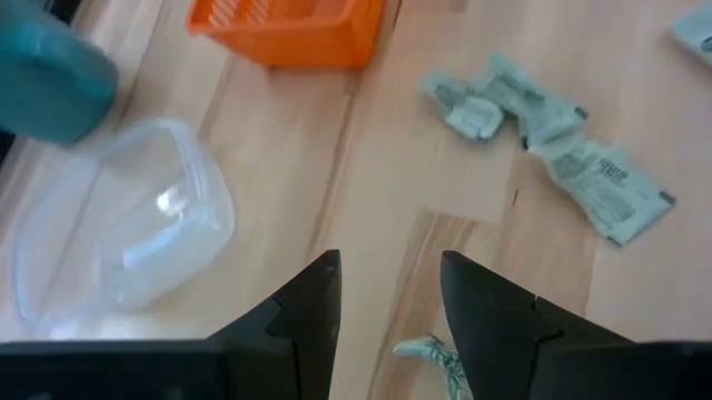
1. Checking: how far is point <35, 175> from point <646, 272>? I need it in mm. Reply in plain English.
451mm
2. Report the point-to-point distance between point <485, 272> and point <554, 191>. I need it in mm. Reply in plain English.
The distance is about 111mm.
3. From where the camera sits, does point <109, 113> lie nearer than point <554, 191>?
no
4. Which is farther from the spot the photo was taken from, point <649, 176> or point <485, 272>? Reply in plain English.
Point <649, 176> is farther.
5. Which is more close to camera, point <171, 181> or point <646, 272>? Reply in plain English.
Point <646, 272>, by the look of it.
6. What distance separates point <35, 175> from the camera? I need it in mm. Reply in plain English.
320mm from the camera.
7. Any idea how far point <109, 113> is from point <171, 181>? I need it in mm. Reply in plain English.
About 114mm apart.
